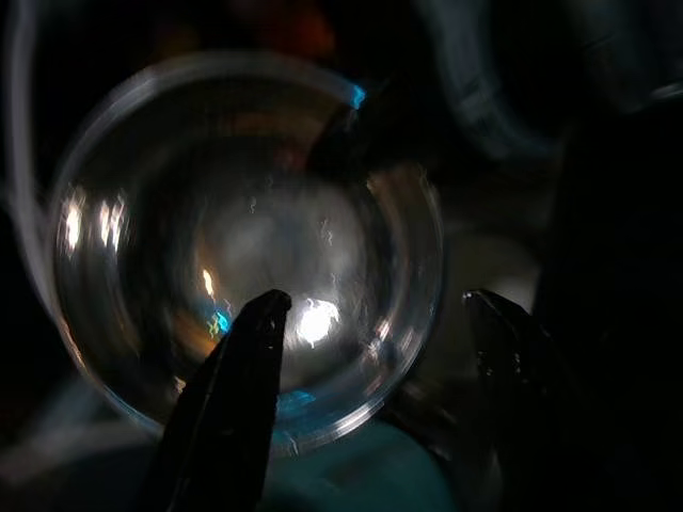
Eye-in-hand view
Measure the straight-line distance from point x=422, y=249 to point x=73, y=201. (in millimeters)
163 millimeters
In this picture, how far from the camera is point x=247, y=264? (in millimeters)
222 millimeters
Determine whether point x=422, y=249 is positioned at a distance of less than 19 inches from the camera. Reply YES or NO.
YES
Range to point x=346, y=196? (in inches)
8.7 inches
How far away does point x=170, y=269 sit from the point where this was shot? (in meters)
0.218 meters
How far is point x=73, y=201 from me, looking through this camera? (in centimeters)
19.2 centimeters
